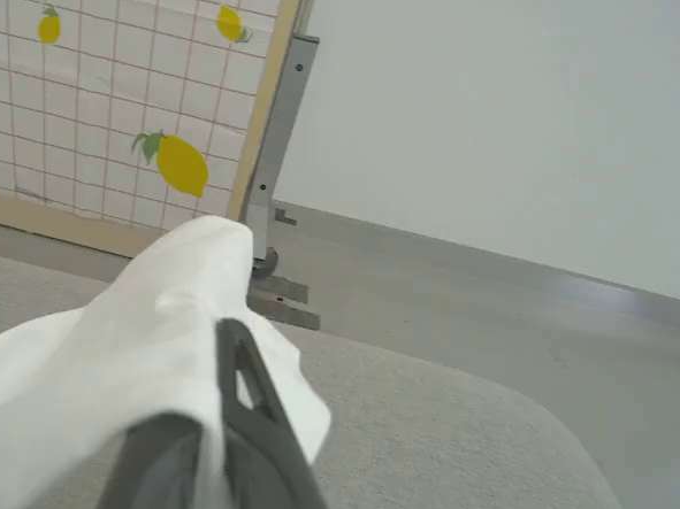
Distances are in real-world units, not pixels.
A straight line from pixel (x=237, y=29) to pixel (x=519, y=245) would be 67 cm long.
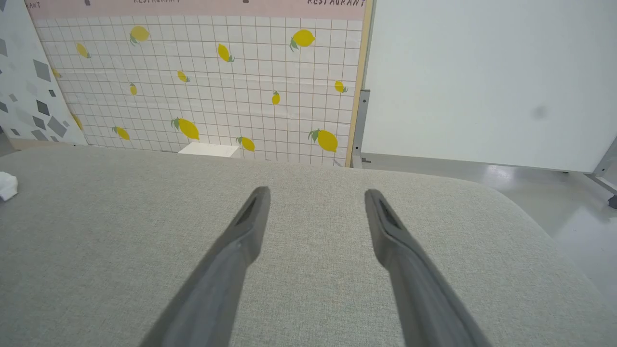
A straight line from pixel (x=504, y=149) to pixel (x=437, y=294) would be 129 cm long.
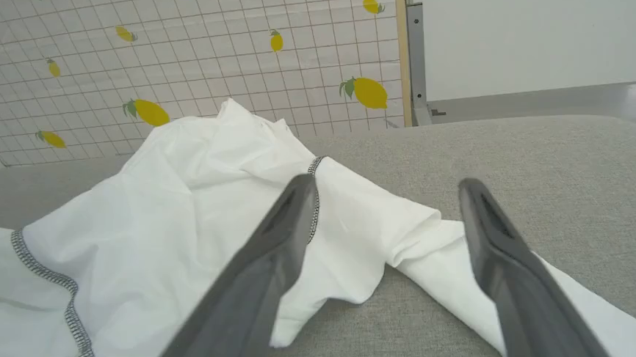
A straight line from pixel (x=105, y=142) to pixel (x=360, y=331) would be 113 cm long.
